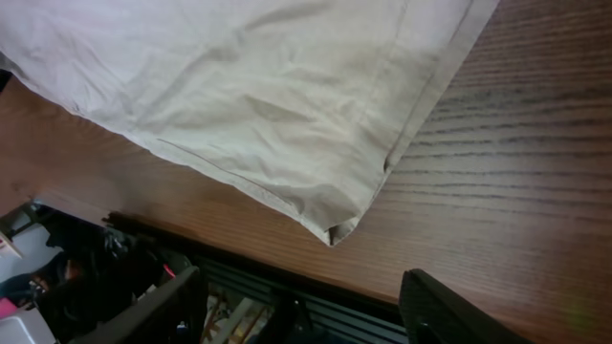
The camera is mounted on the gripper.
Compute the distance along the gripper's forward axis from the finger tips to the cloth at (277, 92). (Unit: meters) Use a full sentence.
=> Along the tool axis, the cloth at (277, 92) sits beyond the tool tip by 0.154 m.
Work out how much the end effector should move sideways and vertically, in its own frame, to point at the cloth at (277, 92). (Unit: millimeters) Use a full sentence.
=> To center the cloth at (277, 92) on the tool axis, the gripper moves 19 mm to the left and 30 mm up.
